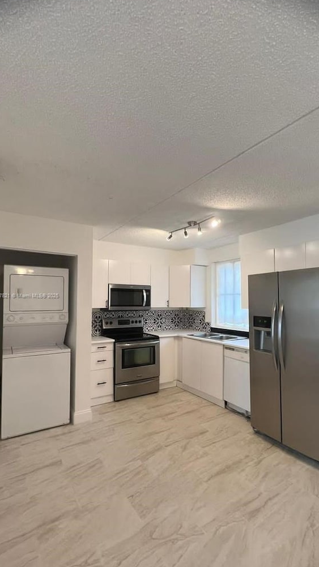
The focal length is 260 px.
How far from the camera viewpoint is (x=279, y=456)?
228cm

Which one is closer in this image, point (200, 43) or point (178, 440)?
point (200, 43)

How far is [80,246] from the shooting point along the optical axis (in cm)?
315

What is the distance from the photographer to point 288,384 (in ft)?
7.74

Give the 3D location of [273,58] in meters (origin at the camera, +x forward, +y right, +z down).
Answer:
(0.99, 0.42, -0.82)

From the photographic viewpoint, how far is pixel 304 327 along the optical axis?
7.48ft

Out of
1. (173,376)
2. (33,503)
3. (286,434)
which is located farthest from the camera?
(173,376)

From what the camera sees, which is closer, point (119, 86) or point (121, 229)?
point (119, 86)

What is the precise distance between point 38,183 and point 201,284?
10.1 ft

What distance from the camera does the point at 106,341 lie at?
357 centimetres

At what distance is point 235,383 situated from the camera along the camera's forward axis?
3174 millimetres

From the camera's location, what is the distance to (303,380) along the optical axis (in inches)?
88.5

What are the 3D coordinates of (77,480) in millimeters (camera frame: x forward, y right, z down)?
(2000, -647, 1556)

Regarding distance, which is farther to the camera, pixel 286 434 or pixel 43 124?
pixel 286 434

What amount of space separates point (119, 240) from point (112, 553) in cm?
338

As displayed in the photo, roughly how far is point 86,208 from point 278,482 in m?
2.88

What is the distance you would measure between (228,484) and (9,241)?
300 centimetres

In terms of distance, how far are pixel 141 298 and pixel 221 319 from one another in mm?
1414

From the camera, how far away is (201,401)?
356 cm

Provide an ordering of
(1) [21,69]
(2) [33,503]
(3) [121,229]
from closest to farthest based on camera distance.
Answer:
1. (1) [21,69]
2. (2) [33,503]
3. (3) [121,229]

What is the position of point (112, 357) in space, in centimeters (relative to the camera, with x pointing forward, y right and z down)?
(359, -65, 103)

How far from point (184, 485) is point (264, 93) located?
2504 mm

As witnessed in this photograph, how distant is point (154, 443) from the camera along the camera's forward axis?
2490 millimetres
